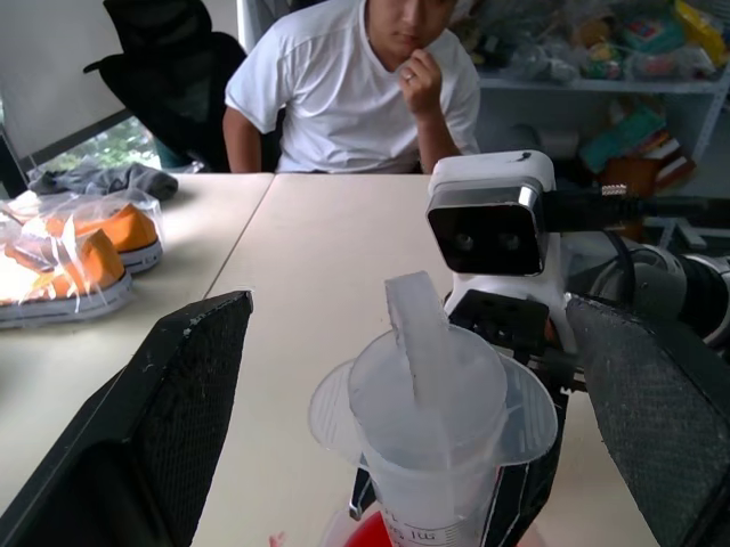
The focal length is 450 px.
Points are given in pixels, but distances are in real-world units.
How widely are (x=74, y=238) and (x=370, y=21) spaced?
71.4 cm

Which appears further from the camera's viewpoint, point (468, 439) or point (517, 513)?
point (517, 513)

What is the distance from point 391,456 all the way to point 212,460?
1.59 inches

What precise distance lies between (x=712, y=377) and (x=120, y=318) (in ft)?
1.55

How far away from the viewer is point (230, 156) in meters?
1.06

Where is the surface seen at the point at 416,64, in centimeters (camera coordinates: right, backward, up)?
(10.1, -83.0, 39.7)

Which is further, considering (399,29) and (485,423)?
(399,29)

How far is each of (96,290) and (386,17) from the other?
71.3 cm

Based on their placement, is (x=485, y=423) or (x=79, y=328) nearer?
(x=485, y=423)

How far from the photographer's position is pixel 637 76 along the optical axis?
134.8 centimetres

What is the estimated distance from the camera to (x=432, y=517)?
117mm

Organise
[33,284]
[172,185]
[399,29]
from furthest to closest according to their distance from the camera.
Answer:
[399,29], [172,185], [33,284]

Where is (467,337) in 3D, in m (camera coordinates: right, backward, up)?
(0.026, -0.111, -0.015)

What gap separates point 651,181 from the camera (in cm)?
137.3

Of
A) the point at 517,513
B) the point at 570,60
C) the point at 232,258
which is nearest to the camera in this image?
the point at 517,513

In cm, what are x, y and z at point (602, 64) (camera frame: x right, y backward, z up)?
(72.9, -134.2, 64.7)

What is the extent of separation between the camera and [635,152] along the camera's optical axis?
1.37 metres

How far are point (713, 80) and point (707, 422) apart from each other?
5.625 feet

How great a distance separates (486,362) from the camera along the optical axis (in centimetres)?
10.7

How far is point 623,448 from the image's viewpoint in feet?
0.26

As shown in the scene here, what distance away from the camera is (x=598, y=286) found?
25.3cm

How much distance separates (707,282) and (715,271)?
0.059ft

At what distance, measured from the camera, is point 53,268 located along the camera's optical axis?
0.42 meters
